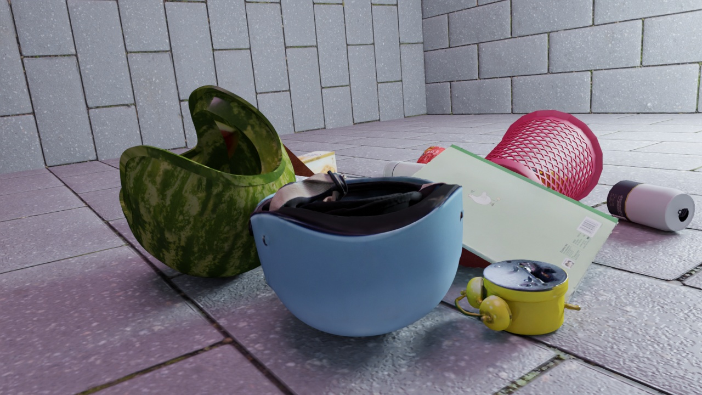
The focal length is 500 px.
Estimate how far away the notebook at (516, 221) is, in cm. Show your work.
Edges: (413, 176), (594, 259)
Real size ≈ 26.1 cm
Apparent size = √((594 − 413)² + (259 − 176)²) = 199 px
Distance = focal length × real size ÷ apparent size = 500 × 26.1 ÷ 199 = 65.6 cm
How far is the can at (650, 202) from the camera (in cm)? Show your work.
Edges: (607, 197), (694, 215)
Real size ≈ 13.9 cm
Apparent size = √((694 − 607)² + (215 − 197)²) = 89 px
Distance = focal length × real size ÷ apparent size = 500 × 13.9 ÷ 89 = 78.1 cm
